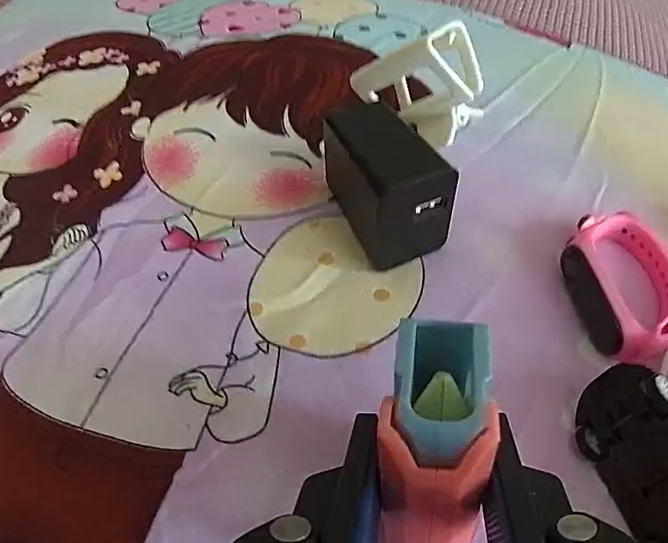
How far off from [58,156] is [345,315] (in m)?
0.158

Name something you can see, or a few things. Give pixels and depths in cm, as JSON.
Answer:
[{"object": "salmon-and-blue block", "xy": [438, 435], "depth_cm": 9.2}]

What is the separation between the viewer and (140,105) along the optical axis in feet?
0.787

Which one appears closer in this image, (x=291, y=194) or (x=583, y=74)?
(x=291, y=194)

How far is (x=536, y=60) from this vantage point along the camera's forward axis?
0.293m

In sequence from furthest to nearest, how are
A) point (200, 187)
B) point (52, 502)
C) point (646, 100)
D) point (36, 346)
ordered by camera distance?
1. point (646, 100)
2. point (200, 187)
3. point (36, 346)
4. point (52, 502)

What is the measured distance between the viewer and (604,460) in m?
0.141

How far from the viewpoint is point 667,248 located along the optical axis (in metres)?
0.203

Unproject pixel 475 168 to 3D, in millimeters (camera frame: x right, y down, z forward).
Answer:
(62, -47, 226)

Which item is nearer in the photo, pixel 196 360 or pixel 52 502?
pixel 52 502

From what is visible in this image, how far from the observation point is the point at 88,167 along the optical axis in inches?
8.58

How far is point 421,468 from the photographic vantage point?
0.094 m

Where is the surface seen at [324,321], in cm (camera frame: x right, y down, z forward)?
(-0.3, 1.7, 17.9)

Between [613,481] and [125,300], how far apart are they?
17.6cm

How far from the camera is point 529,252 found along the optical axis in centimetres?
19.8

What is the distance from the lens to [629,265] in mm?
196

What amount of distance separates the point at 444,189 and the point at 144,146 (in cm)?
13.7

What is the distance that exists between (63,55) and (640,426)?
343 mm
